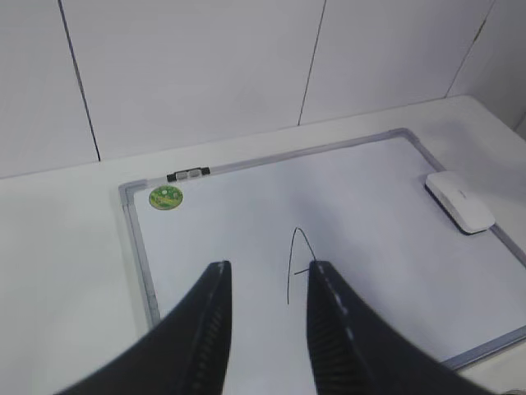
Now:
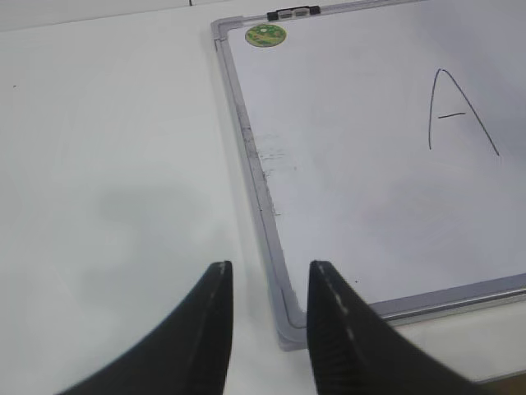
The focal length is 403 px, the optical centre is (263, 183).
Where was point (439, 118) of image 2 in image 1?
[295, 274]
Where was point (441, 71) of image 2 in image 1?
[297, 229]
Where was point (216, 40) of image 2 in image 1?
[124, 206]
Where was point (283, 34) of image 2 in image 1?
[181, 196]
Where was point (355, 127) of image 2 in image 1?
[236, 287]
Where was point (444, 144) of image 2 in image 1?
[298, 298]
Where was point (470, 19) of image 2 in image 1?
[318, 179]
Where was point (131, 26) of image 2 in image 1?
[45, 188]
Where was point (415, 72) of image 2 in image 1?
[279, 231]
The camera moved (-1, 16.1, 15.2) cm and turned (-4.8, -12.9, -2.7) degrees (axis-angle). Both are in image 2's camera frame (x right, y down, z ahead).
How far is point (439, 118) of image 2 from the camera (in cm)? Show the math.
In image 1: (295, 274)
Lens distortion: small
Without the rotation = (295, 274) rotated by (4.8, 12.9, 2.7) degrees = (385, 246)
Shift in y = 246 - 118 = 128 px
Pixels from centre = 246 - 183 = 63 px
Depth = (focal length * move down - pixels from centre * move ahead) / shift = (403 * 16.1 - 63 * 15.2) / 128 = (6488.3 - 957.6) / 128 = 5530.7 / 128 = 43.2 cm
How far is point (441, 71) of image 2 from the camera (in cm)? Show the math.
In image 1: (297, 229)
Lens distortion: small
Without the rotation = (297, 229) rotated by (4.8, 12.9, 2.7) degrees = (390, 200)
Shift in y = 200 - 71 = 129 px
Pixels from centre = 200 - 183 = 17 px
Depth = (focal length * move down - pixels from centre * move ahead) / shift = (403 * 16.1 - 17 * 15.2) / 129 = (6488.3 - 258.4) / 129 = 6229.9 / 129 = 48.3 cm
